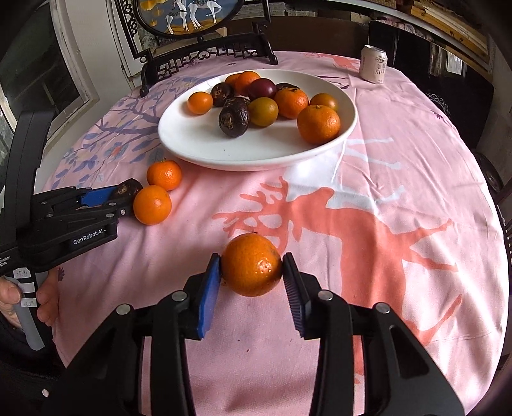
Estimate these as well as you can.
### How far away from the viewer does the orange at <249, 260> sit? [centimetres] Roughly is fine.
~10 cm

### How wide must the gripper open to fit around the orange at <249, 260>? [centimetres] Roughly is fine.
~3 cm

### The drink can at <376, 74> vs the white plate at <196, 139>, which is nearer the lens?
the white plate

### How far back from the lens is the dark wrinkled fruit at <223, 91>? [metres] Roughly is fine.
~0.25 m

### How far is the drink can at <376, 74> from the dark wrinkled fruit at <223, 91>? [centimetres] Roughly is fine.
~35 cm

